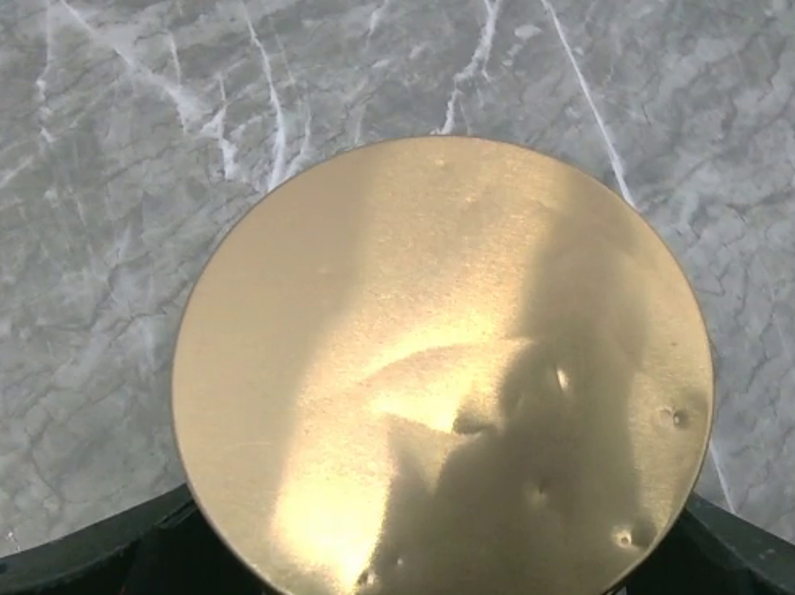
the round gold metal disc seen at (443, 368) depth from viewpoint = 93 mm.
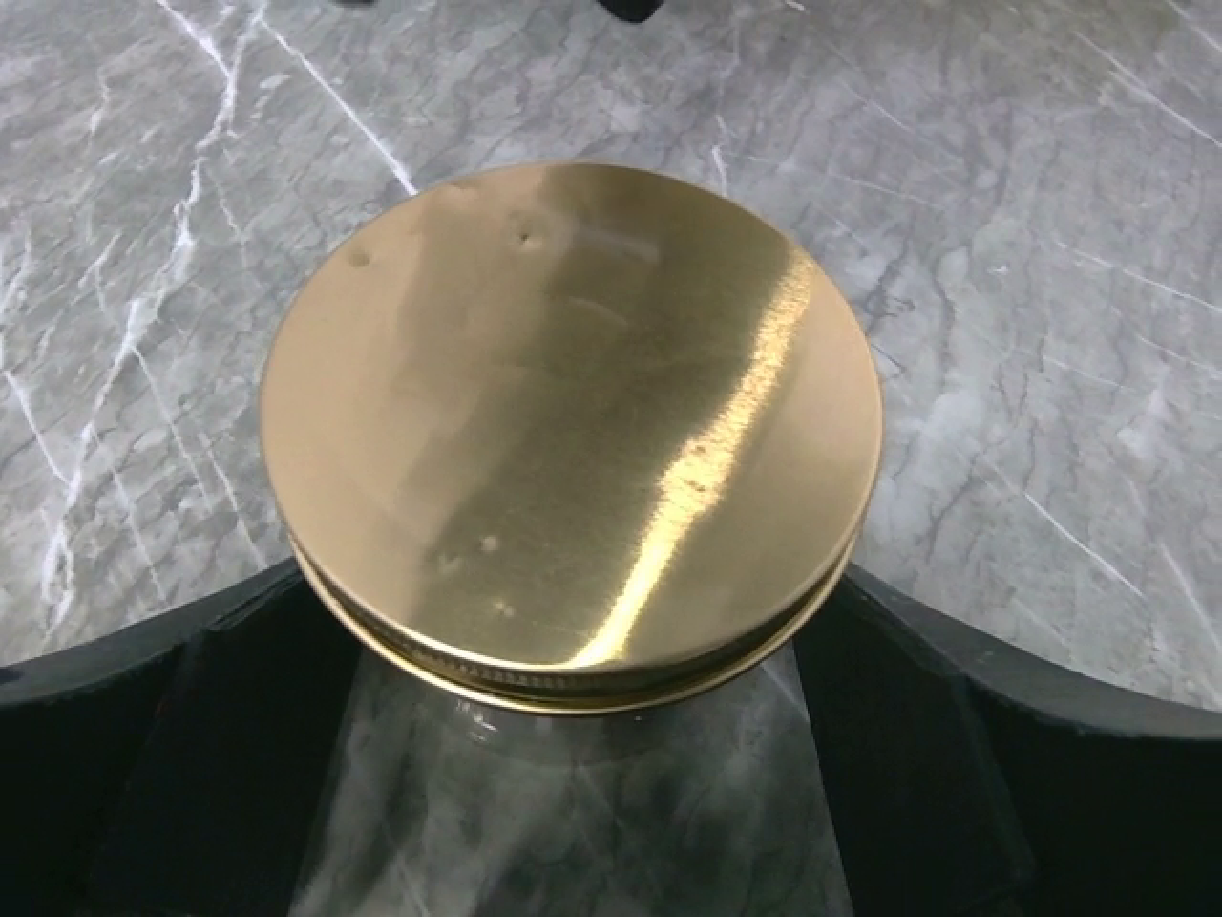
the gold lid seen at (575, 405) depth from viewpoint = 95 mm.
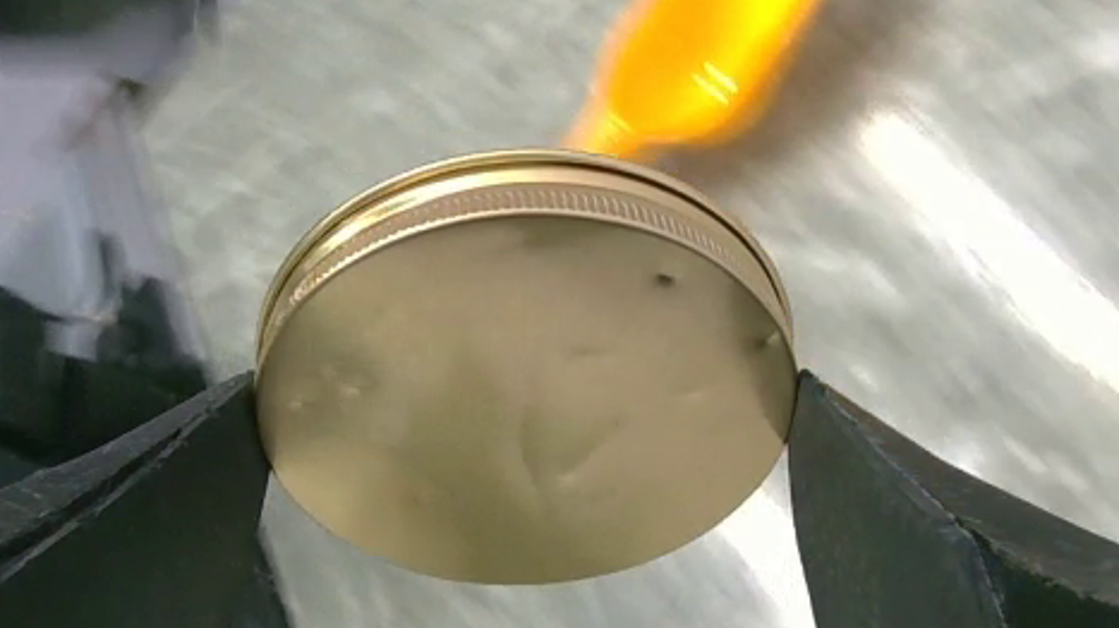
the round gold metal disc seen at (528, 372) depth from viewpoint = 132 mm.
